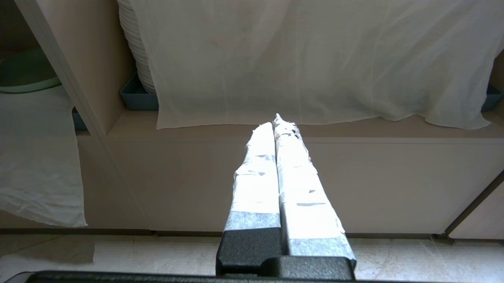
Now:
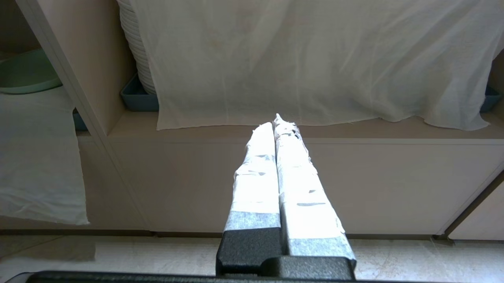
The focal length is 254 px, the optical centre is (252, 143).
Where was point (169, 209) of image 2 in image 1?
[169, 208]
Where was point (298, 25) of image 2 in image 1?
[298, 24]
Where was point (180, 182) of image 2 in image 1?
[179, 182]
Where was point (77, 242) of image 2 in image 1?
[77, 242]
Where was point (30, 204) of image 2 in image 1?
[29, 204]
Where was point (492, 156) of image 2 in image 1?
[493, 155]
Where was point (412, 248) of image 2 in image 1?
[412, 247]
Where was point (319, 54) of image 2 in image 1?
[319, 53]
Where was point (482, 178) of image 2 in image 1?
[483, 177]
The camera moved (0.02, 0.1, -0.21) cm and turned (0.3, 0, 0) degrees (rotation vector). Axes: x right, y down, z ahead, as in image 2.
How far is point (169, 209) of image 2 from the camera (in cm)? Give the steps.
Match in image 1: (169, 208)
Lens distortion: small
With the camera's turn undone = (169, 208) rotated by (-0.3, 0, 0) degrees = (169, 209)
Disparity in x = 169 - 169 = 0 px, too small to triangulate
Depth ≈ 63.1 cm
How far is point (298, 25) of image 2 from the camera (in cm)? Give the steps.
Match in image 1: (298, 24)
Lens distortion: small
With the camera's turn undone = (298, 24) rotated by (-0.3, 0, 0) degrees = (298, 26)
Disparity in y = 26 - 25 = 1 px, too small to triangulate
Depth ≈ 42.8 cm
